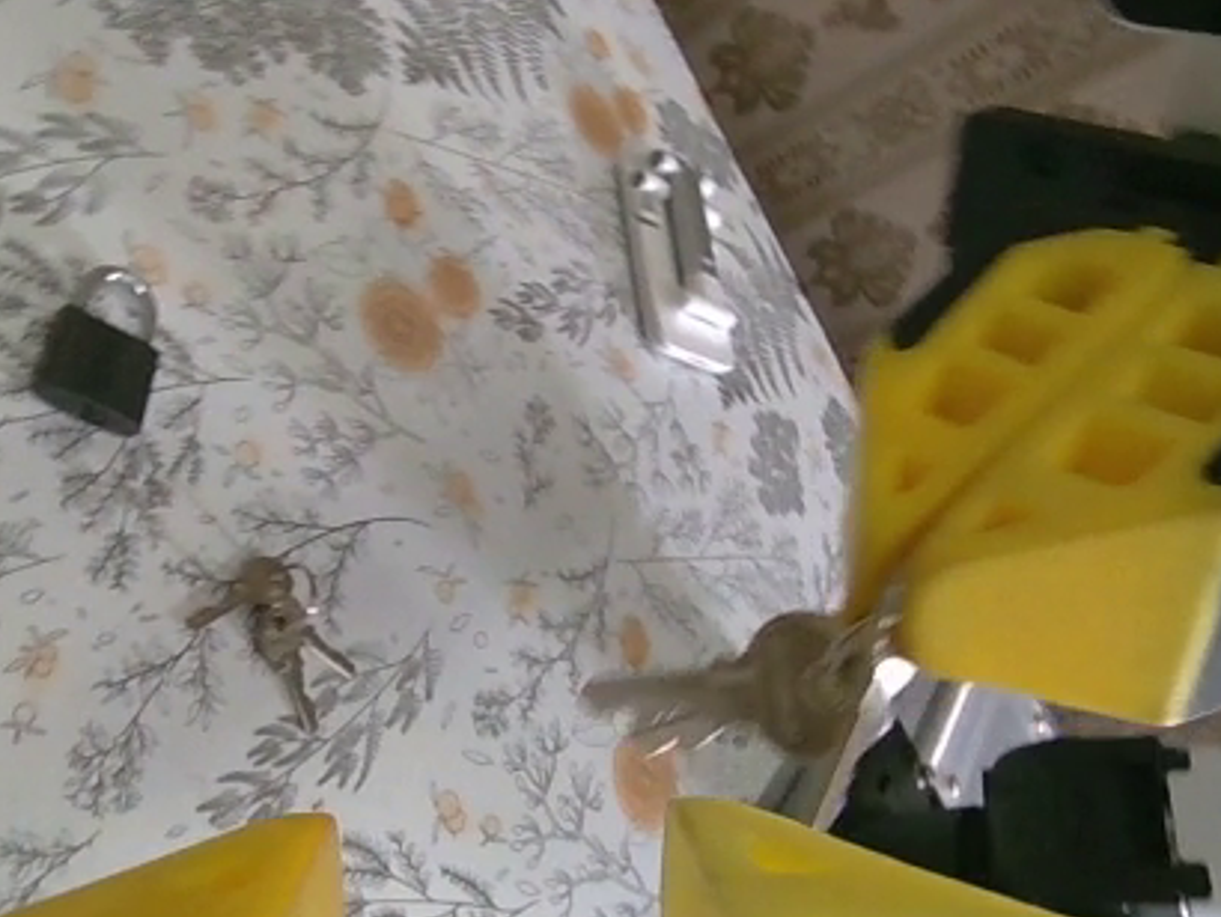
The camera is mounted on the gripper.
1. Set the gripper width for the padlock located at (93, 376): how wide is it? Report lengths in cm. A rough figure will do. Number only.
3
